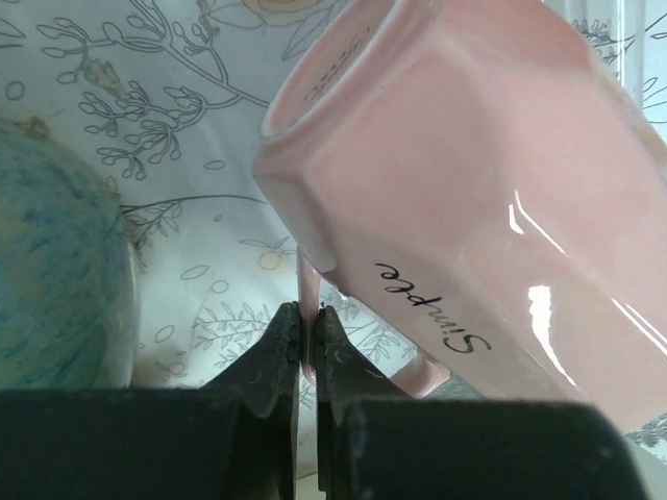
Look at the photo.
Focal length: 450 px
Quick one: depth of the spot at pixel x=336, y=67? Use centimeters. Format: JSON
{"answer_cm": 8.5}
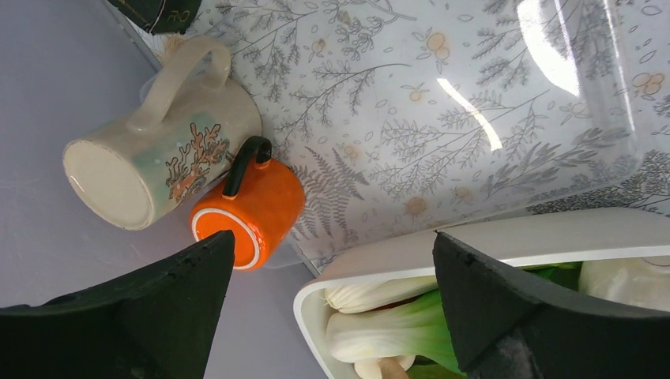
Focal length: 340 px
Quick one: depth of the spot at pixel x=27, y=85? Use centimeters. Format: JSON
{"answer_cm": 28.2}
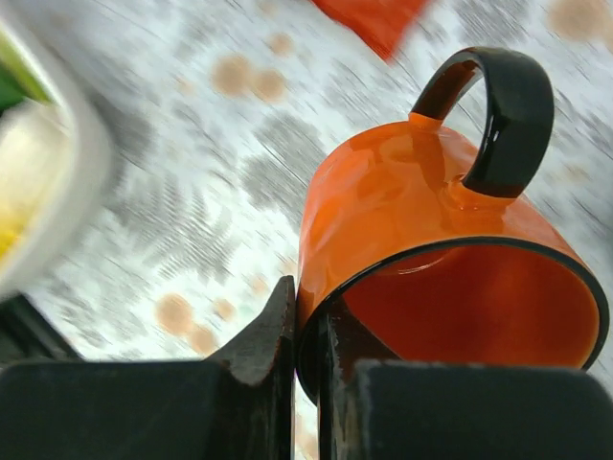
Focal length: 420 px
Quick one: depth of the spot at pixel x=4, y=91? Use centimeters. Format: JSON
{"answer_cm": 39.1}
